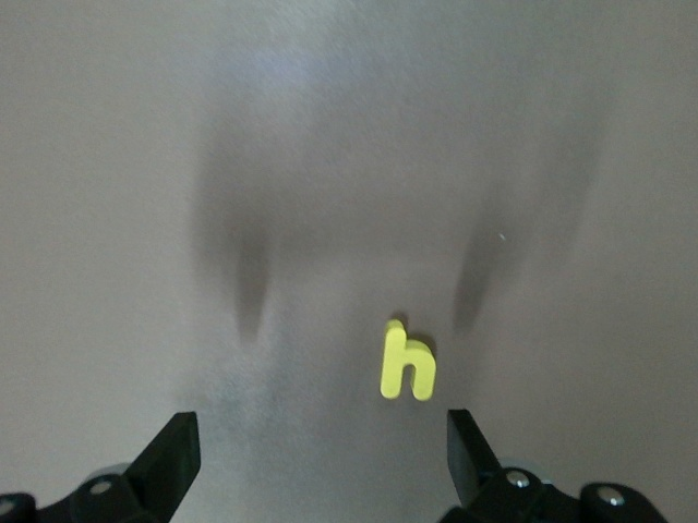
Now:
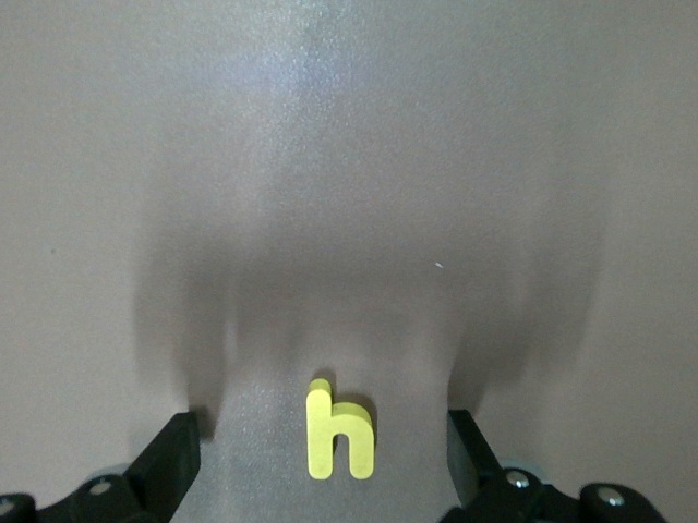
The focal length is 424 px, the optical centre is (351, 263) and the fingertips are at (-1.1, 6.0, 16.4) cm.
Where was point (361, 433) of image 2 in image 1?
[426, 365]
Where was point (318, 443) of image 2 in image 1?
[390, 369]
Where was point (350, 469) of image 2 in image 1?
[414, 392]
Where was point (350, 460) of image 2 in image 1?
[415, 385]
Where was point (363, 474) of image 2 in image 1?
[423, 397]
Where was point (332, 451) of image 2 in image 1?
[401, 377]
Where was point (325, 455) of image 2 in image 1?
[395, 380]
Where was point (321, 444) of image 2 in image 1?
[393, 370]
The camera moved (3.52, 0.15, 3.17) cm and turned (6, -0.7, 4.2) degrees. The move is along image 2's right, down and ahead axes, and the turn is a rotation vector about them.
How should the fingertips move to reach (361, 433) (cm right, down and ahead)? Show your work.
Same point in image 1: (426, 365)
Lens distortion: small
Corrected for the turn = (426, 365) rotated by (-6, 0.7, -4.2) degrees = (443, 407)
Disparity in x = 443 - 361 = 82 px
Pixels from centre = 443 - 351 = 92 px
Depth = (focal length * move right - pixels from centre * move ahead) / disparity = (424 * 3.52 - 92 * 3.17) / 82 = (1492.48 - 291.64) / 82 = 1200.84 / 82 = 14.6 cm
Right of the camera = (x - centre x) * depth / focal length = (361 - 351) * 14.6 / 424 = 0.3 cm
Down from the camera = (y - centre y) * depth / focal length = (433 - 263) * 14.6 / 424 = 5.9 cm
Offset = (right, down, depth) - fingertips = (0.3, 5.9, 14.6) - (-1.1, 6.0, 16.4) = (1.4, -0.1, -1.8) cm
Is that point where the fingertips would close? yes
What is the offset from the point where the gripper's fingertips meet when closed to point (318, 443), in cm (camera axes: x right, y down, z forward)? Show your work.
Same point in image 1: (390, 369)
Lens distortion: small
Corrected for the turn = (390, 369) rotated by (-6, 0.7, -4.2) degrees = (406, 414)
Disparity in x = 406 - 318 = 88 px
Pixels from centre = 406 - 351 = 55 px
Depth = (focal length * move right - pixels from centre * move ahead) / disparity = (424 * 3.52 - 55 * 3.17) / 88 = (1492.48 - 174.35) / 88 = 1318.13 / 88 = 15.0 cm
Right of the camera = (x - centre x) * depth / focal length = (318 - 351) * 15.0 / 424 = -1.2 cm
Down from the camera = (y - centre y) * depth / focal length = (443 - 263) * 15.0 / 424 = 6.4 cm
Offset = (right, down, depth) - fingertips = (-1.2, 6.4, 15.0) - (-1.1, 6.0, 16.4) = (-0.1, 0.4, -1.4) cm
Is that point where the fingertips would close? yes
